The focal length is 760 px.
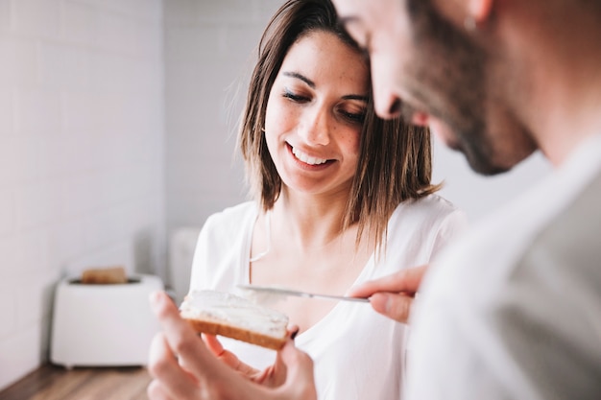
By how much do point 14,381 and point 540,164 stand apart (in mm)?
1824

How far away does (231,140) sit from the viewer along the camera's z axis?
2729mm

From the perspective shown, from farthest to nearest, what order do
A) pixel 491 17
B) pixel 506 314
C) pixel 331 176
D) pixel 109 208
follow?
pixel 109 208 > pixel 331 176 > pixel 491 17 > pixel 506 314

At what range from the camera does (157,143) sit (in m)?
2.75

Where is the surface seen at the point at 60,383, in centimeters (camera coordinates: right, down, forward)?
(-60, 46, 189)

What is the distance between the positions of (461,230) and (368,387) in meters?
0.33

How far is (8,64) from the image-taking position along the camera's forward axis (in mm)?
1807

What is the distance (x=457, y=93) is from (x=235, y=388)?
0.33 metres

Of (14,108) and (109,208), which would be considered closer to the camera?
(14,108)

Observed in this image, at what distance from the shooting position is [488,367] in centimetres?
45

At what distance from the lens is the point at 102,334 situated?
2.01 metres

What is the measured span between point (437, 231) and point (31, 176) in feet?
3.56

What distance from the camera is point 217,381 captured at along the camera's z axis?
0.70 meters

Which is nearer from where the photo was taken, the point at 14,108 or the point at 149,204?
the point at 14,108

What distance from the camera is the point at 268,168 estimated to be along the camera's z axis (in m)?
1.53

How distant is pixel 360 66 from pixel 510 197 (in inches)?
59.7

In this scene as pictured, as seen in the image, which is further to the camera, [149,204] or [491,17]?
[149,204]

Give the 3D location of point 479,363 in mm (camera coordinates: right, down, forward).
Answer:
(106, 97, 448)

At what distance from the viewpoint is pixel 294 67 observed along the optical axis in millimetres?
1328

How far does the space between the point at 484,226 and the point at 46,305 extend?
175 centimetres

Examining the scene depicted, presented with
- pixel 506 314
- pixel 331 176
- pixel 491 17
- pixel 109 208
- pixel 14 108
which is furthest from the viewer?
pixel 109 208

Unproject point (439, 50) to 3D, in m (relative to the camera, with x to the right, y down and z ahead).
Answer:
(0.11, -0.12, 0.58)

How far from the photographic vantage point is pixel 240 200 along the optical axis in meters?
2.71
